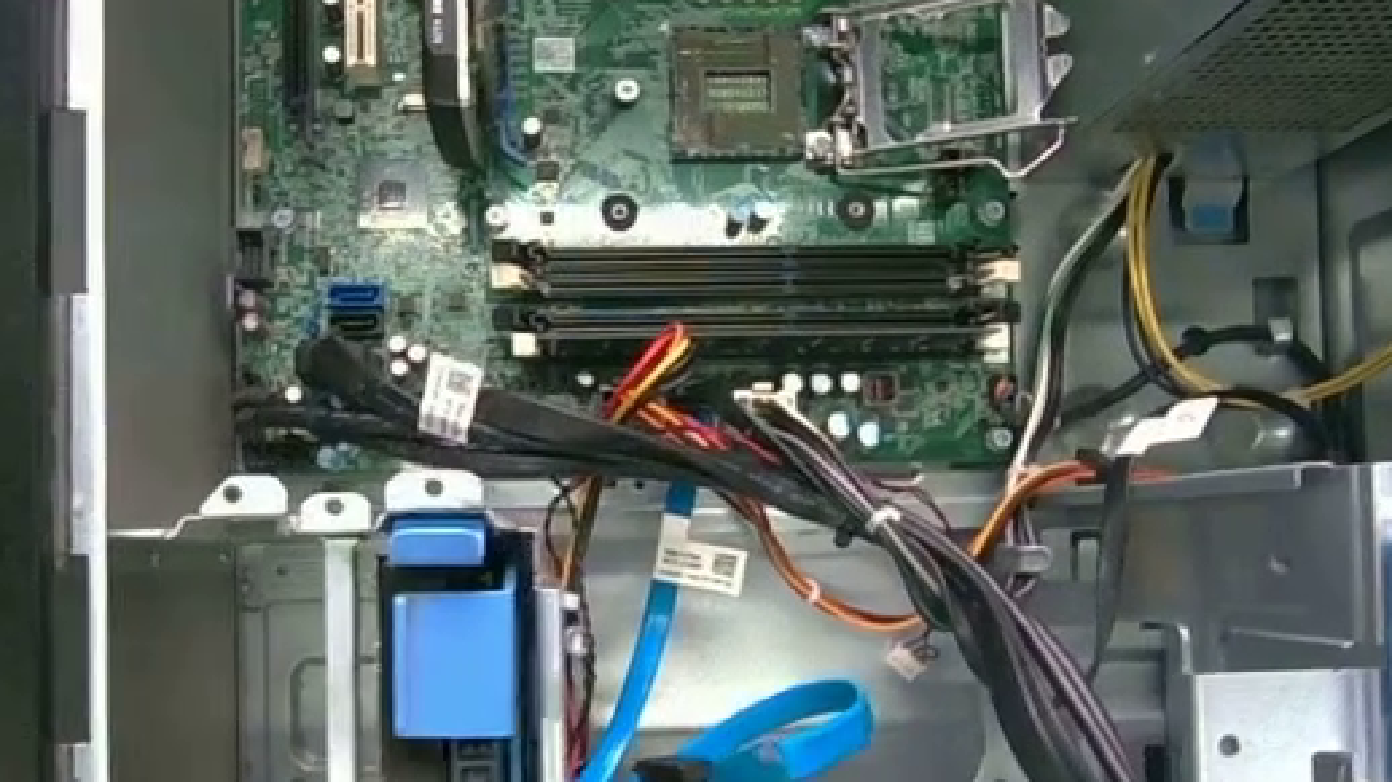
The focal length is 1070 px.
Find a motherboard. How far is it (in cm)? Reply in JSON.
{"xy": [571, 106], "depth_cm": 33.8}
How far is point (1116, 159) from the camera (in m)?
0.331
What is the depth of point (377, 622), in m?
0.197
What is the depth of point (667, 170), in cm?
33.8
